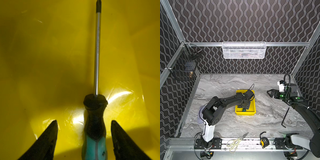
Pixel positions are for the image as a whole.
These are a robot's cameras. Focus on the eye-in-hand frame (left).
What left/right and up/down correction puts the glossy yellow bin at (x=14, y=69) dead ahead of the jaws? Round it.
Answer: Left: 9 cm / up: 4 cm
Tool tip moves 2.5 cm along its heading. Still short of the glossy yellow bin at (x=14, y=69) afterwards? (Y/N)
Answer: Y
